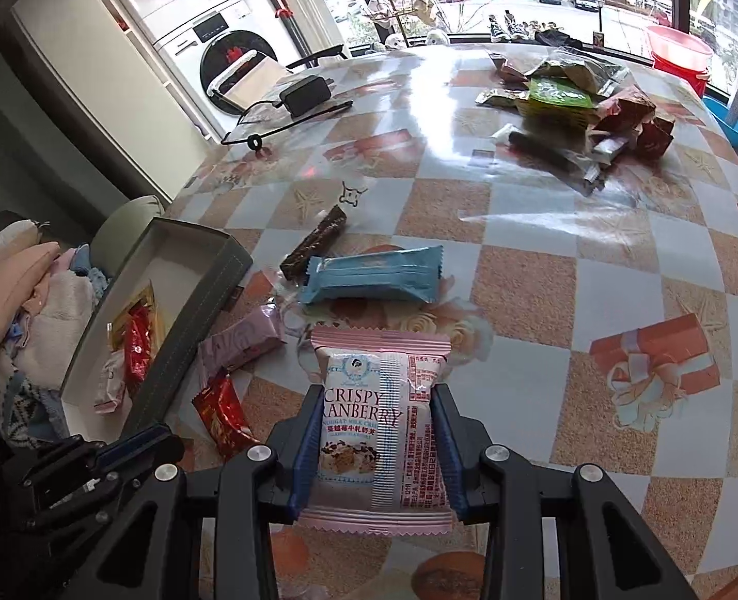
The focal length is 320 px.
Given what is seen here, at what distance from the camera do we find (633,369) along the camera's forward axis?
0.128 m

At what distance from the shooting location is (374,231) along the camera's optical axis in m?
0.236

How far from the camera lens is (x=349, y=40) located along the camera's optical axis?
58.64 inches

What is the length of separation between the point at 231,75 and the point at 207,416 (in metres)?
1.203

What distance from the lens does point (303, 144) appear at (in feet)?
1.135

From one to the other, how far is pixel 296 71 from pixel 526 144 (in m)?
1.316

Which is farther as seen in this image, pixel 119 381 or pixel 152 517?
pixel 119 381

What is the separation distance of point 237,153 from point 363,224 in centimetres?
29.8

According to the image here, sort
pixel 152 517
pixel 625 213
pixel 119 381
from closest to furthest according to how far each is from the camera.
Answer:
pixel 152 517 → pixel 625 213 → pixel 119 381

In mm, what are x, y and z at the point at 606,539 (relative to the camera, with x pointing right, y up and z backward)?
(50, -50, -38)

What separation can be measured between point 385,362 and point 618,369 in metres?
0.133

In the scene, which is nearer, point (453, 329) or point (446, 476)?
point (446, 476)

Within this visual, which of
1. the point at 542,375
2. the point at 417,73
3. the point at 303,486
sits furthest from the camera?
the point at 417,73

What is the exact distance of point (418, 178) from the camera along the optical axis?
24.9 centimetres

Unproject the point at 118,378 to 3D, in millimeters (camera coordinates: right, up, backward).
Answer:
(-253, -75, -239)

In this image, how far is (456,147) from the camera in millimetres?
254

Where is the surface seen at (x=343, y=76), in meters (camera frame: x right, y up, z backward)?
(-0.046, 0.371, -0.433)

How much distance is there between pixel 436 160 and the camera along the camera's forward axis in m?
0.254

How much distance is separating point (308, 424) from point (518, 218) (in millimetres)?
190

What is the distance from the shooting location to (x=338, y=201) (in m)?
0.267

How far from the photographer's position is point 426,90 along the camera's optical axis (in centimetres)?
32.7

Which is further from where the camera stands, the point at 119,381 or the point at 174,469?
the point at 119,381

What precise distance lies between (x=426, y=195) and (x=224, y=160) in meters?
0.342
